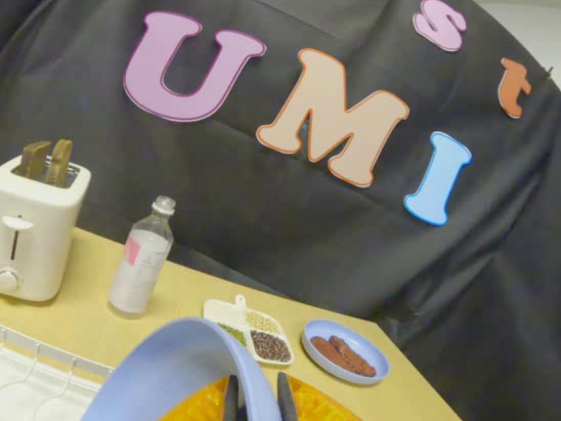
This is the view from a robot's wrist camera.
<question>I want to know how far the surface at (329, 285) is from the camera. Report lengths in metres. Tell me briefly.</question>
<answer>About 0.881 meters.</answer>
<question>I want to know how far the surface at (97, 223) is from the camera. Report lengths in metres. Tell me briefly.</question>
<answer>About 0.736 meters.</answer>
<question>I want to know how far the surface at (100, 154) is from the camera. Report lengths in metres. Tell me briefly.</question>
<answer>About 0.699 meters.</answer>
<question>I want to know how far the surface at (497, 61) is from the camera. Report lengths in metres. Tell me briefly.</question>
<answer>About 0.904 meters.</answer>
